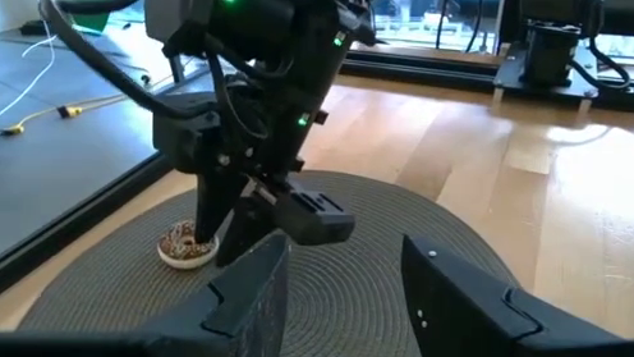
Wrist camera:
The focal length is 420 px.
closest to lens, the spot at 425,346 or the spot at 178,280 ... spot at 425,346
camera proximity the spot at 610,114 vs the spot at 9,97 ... spot at 610,114
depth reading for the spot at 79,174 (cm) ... 247.0
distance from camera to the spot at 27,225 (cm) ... 207.7
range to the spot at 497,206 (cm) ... 40.0
